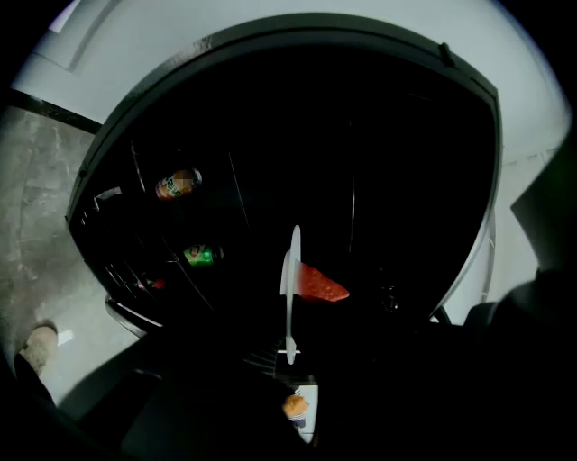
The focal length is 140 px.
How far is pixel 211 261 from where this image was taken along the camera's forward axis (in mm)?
357

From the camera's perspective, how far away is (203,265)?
14.20 inches

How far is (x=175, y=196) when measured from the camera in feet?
0.954

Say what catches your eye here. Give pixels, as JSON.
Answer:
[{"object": "plate", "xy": [290, 271]}, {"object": "wedge", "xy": [320, 285]}]

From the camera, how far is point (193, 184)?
303 mm

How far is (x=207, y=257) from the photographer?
1.164 feet

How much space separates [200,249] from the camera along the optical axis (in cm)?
36.2

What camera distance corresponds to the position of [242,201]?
0.356m
